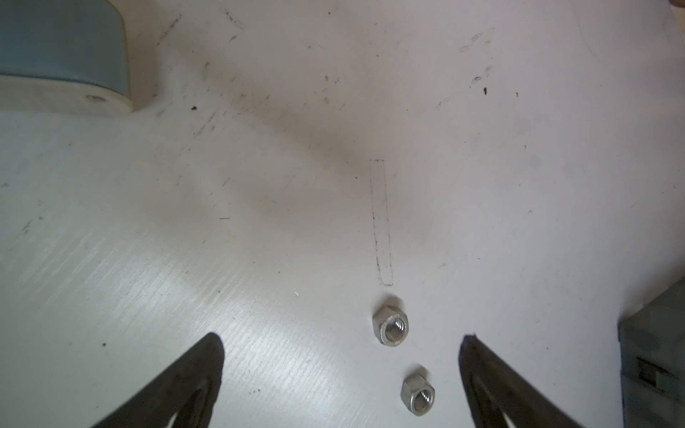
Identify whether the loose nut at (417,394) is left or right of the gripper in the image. right
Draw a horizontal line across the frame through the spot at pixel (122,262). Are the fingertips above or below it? below
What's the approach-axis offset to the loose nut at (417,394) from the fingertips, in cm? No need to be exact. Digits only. 5
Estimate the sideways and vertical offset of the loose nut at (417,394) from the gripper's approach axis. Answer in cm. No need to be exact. right 6, down 13
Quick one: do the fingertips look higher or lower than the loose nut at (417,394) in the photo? higher
